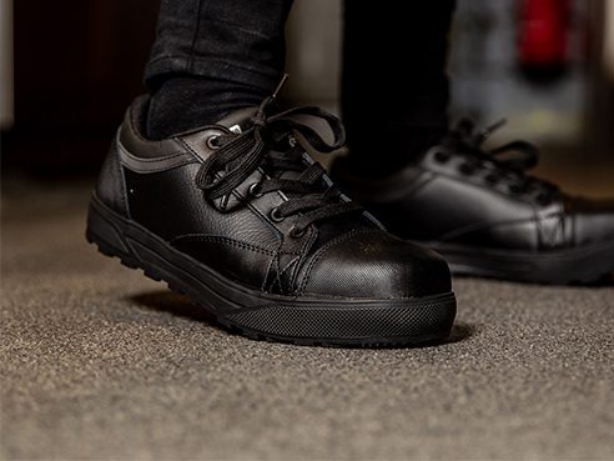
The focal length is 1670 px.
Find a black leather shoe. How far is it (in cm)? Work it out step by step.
Position in the image: (263, 234)
Edge pixels: (106, 159), (451, 321)
Apparent size = √((451 - 106)² + (321 - 159)²) = 381 px
Physical size ≈ 26.3 cm
Depth = focal length × physical size / apparent size = 1670 × 26.3 / 381 = 115.3 cm
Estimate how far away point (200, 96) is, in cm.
119.0
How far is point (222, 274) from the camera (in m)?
1.165
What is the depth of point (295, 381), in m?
1.025
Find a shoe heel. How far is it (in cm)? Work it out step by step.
Position in the image: (107, 234)
Edge pixels: (89, 204), (131, 267)
Apparent size = √((131 - 89)² + (267 - 204)²) = 76 px
Physical size ≈ 5.7 cm
Depth = focal length × physical size / apparent size = 1670 × 5.7 / 76 = 125.2 cm
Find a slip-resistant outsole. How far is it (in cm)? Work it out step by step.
Position in the image: (268, 305)
Edge pixels: (86, 237), (441, 340)
Apparent size = √((441 - 86)² + (340 - 237)²) = 370 px
Physical size ≈ 25.0 cm
Depth = focal length × physical size / apparent size = 1670 × 25.0 / 370 = 112.8 cm
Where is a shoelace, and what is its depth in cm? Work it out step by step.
Position in the image: (276, 163)
Edge pixels: (212, 144), (361, 208)
Apparent size = √((361 - 212)² + (208 - 144)²) = 162 px
Physical size ≈ 11.2 cm
Depth = focal length × physical size / apparent size = 1670 × 11.2 / 162 = 115.5 cm
